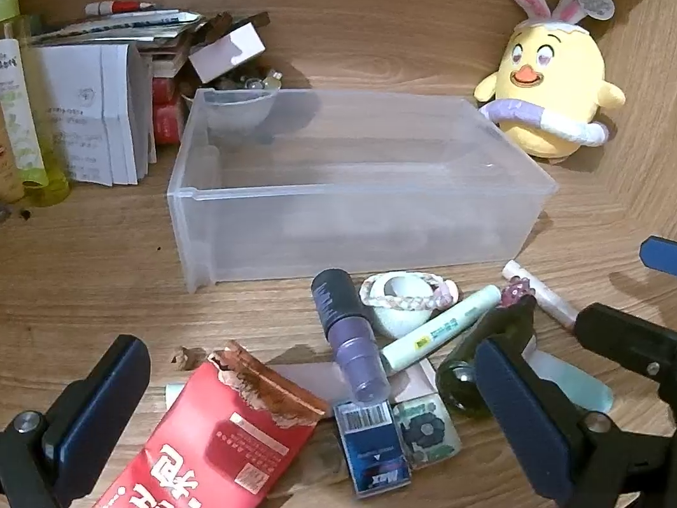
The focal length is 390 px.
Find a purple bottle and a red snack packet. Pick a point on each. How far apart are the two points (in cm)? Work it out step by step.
Purple bottle: at (338, 305), depth ≈ 20.8 cm
Red snack packet: at (236, 426), depth ≈ 14.0 cm
Gap across the image ≈ 5.8 cm
Depth gap = 20.8 - 14.0 = 6.8 cm
Total distance = √(gap across the image² + depth gap²) = √(5.8² + 6.8²) = 8.9 cm
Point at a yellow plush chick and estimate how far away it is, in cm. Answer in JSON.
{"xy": [547, 87], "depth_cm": 36.2}
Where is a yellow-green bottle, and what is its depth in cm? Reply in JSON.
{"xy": [17, 70], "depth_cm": 22.5}
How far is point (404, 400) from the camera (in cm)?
18.2
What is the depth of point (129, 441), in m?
0.161
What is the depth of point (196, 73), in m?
0.366
